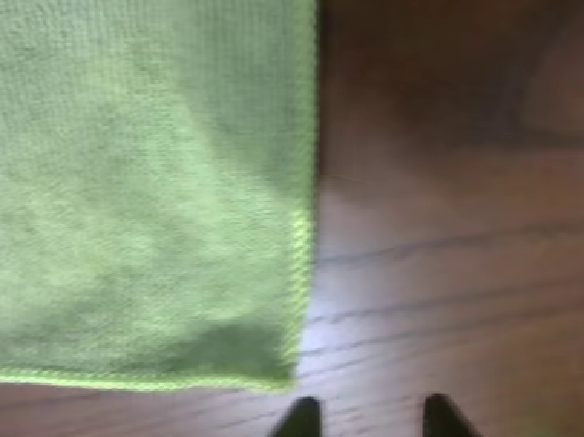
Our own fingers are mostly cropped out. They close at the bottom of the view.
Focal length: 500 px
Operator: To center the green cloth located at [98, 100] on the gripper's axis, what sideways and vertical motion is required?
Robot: 2.6 inches to the left, 2.1 inches up
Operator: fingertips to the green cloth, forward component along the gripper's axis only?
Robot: 2.2 inches
